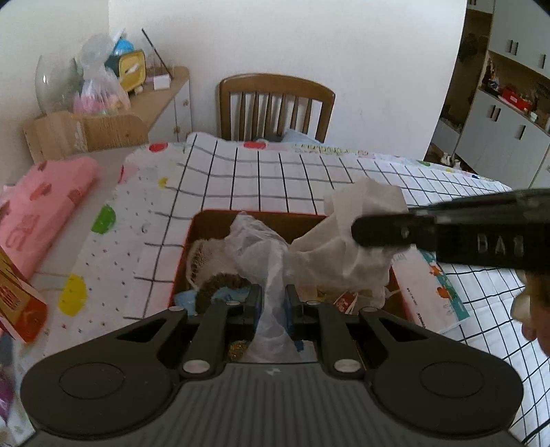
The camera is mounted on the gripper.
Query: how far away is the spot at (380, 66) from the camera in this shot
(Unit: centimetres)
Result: 92.5 centimeters
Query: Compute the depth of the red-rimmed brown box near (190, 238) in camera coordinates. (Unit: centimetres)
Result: 22.1 centimeters
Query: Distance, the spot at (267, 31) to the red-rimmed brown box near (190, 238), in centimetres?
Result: 98.2 centimeters
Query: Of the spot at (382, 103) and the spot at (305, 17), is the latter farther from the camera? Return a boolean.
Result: False
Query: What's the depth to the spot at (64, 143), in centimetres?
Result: 39.7 centimeters
